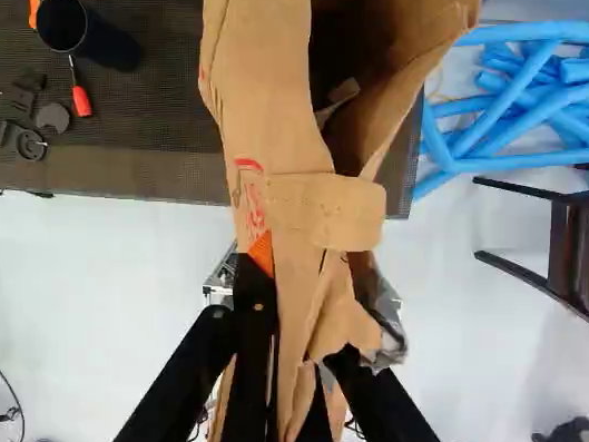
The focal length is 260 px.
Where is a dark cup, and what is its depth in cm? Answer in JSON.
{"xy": [70, 27], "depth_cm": 45.0}
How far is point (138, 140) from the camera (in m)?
0.596
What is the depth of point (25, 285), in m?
1.464
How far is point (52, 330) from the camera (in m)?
1.506
